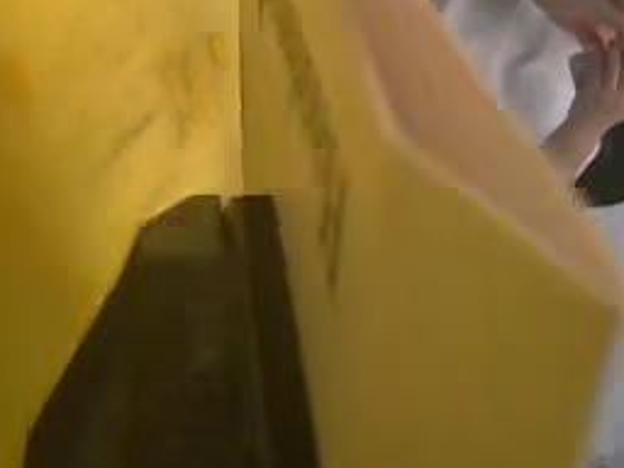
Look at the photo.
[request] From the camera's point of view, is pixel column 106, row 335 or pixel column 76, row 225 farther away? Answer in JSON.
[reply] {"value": "pixel column 76, row 225"}
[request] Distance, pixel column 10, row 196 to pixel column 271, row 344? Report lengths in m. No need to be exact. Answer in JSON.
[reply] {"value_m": 0.05}
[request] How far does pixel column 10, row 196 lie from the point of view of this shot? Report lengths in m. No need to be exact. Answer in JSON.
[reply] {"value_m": 0.11}
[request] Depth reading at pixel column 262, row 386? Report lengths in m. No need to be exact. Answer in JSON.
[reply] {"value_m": 0.07}
